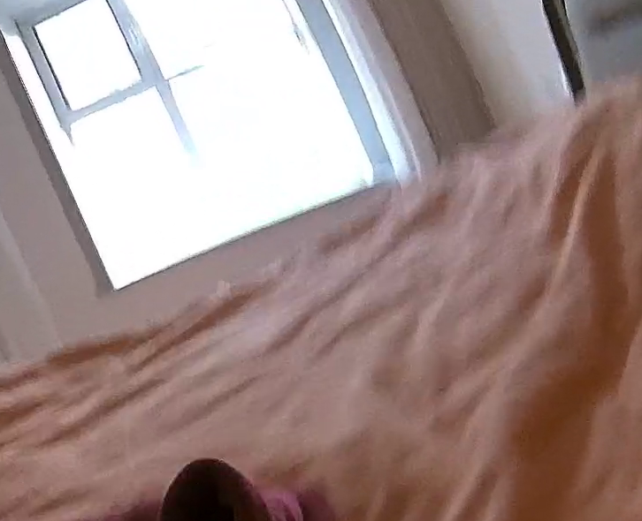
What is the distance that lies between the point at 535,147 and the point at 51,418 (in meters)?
0.64

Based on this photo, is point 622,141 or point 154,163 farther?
point 154,163

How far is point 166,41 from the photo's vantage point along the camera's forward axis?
132.01 inches

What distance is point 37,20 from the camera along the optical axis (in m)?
3.21

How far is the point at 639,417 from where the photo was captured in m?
0.26

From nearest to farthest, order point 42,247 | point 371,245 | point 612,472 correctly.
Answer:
1. point 612,472
2. point 371,245
3. point 42,247

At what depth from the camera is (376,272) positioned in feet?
2.24

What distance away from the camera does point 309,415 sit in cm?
39.7

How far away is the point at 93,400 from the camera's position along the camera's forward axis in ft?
1.95

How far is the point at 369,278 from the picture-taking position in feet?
2.19

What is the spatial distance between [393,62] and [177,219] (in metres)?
1.40

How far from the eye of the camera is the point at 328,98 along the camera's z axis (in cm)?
347.2

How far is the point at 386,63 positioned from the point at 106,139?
152.9 cm

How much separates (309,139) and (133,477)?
10.428 ft

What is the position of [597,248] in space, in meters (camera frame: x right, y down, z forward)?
(0.200, -0.016, 0.447)

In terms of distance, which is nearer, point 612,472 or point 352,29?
point 612,472

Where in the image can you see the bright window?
(203,105)

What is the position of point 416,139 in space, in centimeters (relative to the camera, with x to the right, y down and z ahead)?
(40.8, -51.7, 274.0)
